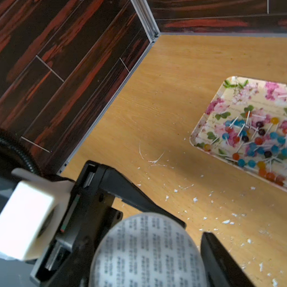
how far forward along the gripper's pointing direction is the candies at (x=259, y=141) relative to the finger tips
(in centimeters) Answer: 29.3
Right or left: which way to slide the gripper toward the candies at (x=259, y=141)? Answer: right
